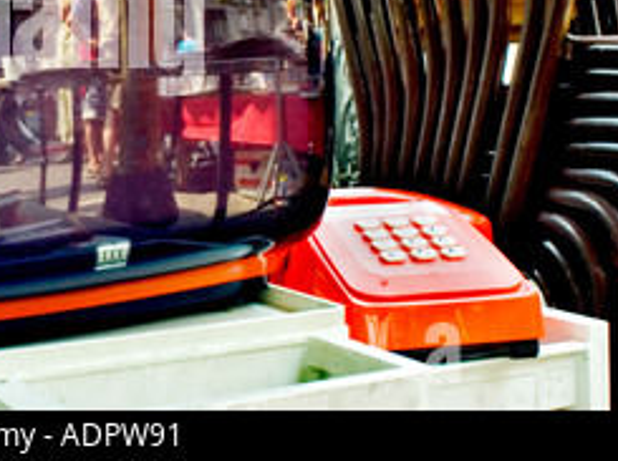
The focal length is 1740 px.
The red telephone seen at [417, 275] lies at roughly 135 centimetres from the camera.
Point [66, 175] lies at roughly 117 centimetres from the camera.
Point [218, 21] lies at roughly 123 centimetres from the camera.
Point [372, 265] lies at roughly 136 centimetres from the camera.
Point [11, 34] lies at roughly 115 centimetres from the camera.
